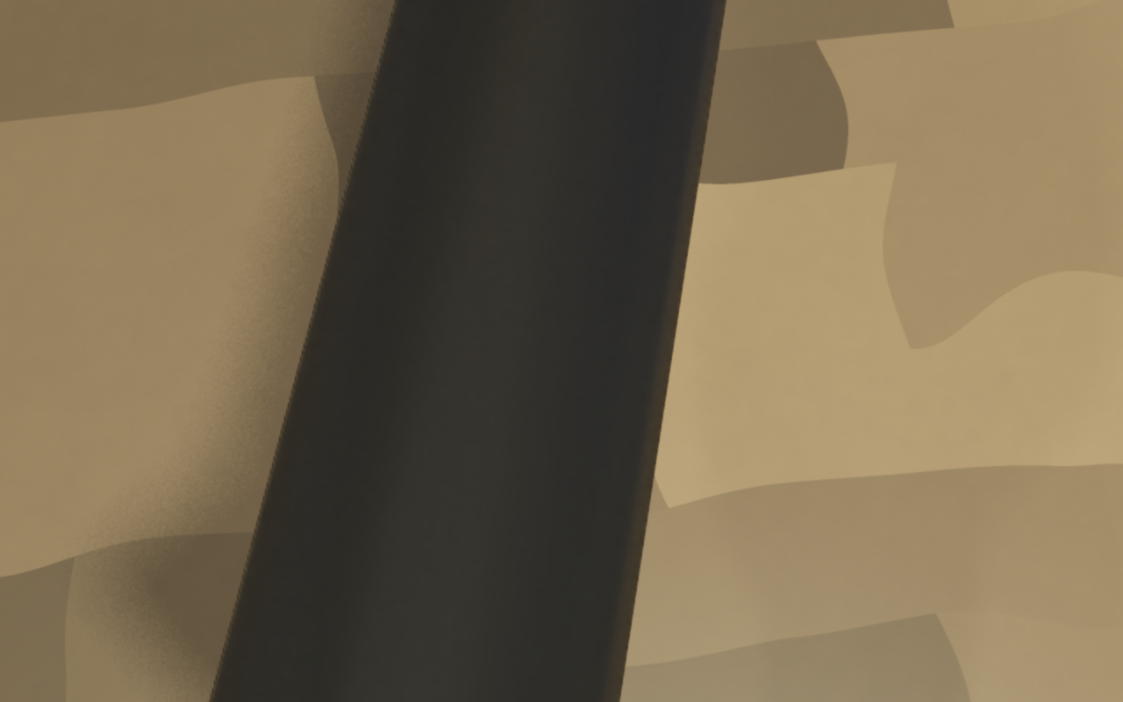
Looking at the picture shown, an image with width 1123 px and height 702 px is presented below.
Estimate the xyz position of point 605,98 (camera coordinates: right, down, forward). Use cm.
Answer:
(0.5, -2.7, 21.8)

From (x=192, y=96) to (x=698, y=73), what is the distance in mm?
273

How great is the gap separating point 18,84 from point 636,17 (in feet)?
0.964

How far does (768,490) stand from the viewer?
46.7 cm

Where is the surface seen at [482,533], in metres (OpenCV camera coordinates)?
(-0.007, 0.017, 0.188)

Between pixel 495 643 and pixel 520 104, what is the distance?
0.200ft

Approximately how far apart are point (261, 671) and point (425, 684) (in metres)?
0.016

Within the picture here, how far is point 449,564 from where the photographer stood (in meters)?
0.186

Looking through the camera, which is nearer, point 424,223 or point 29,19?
point 424,223

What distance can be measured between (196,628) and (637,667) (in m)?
0.102

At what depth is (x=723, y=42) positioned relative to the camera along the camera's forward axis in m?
0.485

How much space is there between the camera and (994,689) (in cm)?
46.0

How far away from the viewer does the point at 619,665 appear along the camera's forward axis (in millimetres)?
200

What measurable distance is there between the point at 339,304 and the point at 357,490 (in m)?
0.025

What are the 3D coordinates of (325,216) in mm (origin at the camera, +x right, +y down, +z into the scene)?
(-56, -32, 478)

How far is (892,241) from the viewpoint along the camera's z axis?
47.7 cm

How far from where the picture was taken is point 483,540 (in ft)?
0.616

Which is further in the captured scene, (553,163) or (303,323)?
(303,323)

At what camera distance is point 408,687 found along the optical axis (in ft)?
0.590

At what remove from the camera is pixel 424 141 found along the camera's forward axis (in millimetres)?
214
